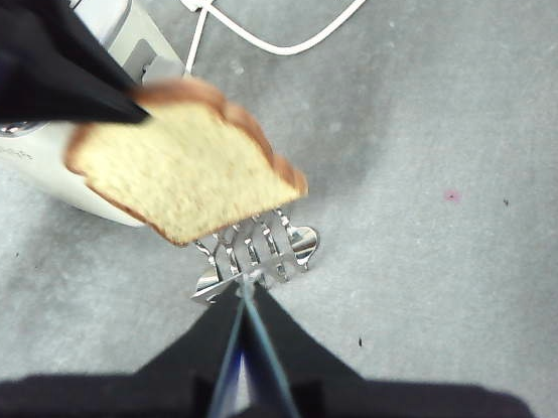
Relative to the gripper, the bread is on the left.
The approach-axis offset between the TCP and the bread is 0.128 m.
